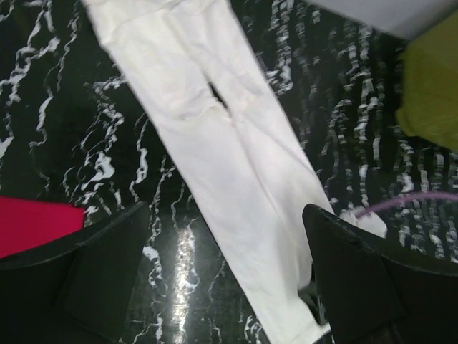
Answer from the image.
Input: How much more must the gripper move forward for its fingers to be level with the white fabric at pixel column 242, row 163?
Output: 23.6 centimeters
Input: Is the white fabric at pixel column 242, row 163 sitting left or right of the fingertips?
Output: right
Input: Q: how far are the fingertips from the magenta-pink cloth at pixel column 31, row 223?
Output: 32.0 centimeters
